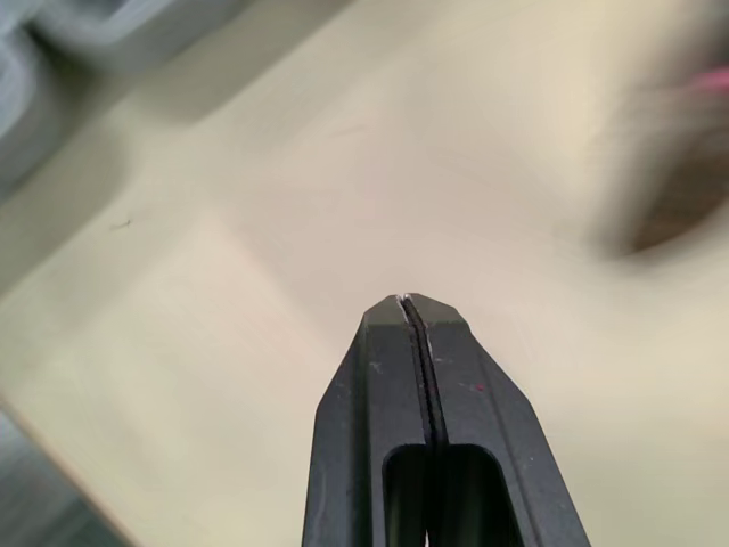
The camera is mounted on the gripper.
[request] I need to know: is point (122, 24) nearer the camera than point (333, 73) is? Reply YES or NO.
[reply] YES
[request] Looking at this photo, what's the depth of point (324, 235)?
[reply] About 4.7 in from the camera.
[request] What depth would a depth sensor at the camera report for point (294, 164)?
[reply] Point (294, 164) sits about 4.8 in away.
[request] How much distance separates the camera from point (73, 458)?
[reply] Roughly 4.3 in from the viewpoint.
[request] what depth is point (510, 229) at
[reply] 4.8 in from the camera.
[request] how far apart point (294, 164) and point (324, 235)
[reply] ~0.8 in
